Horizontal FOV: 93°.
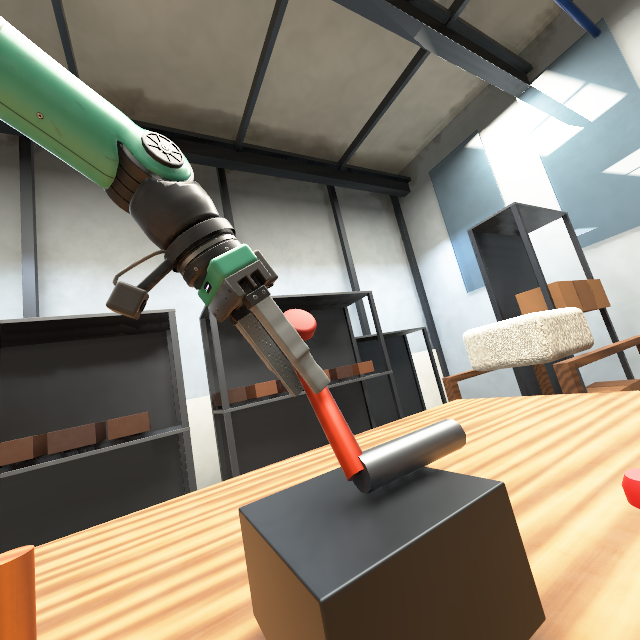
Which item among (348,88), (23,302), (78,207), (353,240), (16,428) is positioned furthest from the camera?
(353,240)

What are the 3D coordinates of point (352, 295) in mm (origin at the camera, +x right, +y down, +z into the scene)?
(345, -260, 3188)

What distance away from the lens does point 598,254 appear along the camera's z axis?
3670 mm

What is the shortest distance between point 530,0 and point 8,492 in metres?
6.93

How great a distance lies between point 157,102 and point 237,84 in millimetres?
1053

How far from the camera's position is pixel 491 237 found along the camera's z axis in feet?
11.09

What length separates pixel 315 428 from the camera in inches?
122.09

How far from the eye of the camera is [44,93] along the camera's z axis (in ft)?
0.71

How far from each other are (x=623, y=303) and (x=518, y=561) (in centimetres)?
477.2

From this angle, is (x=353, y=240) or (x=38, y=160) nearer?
(x=38, y=160)

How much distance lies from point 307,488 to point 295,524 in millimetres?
72

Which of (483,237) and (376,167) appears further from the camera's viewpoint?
(376,167)

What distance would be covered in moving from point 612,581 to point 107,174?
53.8cm

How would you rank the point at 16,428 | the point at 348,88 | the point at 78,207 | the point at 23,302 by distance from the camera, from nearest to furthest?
the point at 16,428 → the point at 23,302 → the point at 78,207 → the point at 348,88

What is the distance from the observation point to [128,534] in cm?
58.1

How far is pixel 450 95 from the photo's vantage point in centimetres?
471.1

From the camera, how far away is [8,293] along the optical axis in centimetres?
316.9

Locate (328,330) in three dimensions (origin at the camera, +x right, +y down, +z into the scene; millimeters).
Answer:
(99, 122, 3495)

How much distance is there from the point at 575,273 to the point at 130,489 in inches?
209.66

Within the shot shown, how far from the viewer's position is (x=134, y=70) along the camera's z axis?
344.4cm

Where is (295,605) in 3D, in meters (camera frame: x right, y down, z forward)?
(-0.014, 0.164, 0.173)

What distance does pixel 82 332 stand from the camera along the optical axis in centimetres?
216.0

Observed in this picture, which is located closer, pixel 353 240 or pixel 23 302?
pixel 23 302
